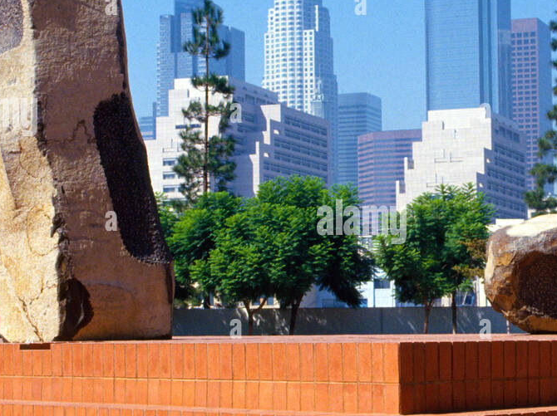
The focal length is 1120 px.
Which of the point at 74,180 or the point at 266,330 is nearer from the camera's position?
the point at 74,180

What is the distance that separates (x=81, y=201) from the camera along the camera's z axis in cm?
929

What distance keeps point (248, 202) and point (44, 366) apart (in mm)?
33573

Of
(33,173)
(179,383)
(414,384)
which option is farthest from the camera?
(33,173)

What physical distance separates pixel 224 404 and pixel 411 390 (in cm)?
145

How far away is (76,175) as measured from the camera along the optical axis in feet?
30.6

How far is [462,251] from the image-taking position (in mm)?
41451

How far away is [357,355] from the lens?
244 inches

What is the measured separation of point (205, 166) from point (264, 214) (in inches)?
243

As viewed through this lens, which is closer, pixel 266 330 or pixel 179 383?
pixel 179 383

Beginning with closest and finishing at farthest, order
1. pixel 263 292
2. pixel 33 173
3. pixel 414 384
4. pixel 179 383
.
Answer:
pixel 414 384
pixel 179 383
pixel 33 173
pixel 263 292

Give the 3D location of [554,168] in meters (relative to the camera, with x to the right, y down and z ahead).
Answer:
(10.24, -1.49, 41.03)

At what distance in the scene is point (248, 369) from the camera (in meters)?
6.84

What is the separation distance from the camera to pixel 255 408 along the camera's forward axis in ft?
22.1

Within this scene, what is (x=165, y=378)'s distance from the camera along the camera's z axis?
290 inches

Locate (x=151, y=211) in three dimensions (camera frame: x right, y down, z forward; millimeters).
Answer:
(-1099, 32, 9868)

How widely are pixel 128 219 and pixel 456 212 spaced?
111 ft

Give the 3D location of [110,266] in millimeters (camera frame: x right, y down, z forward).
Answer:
(-1377, 487, 9310)

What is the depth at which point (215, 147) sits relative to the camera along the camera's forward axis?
44.4 metres

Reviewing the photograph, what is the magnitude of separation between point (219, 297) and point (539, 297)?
3248cm

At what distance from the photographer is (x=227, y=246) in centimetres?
3938

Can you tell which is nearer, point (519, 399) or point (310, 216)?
point (519, 399)

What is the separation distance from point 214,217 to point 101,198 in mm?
32151
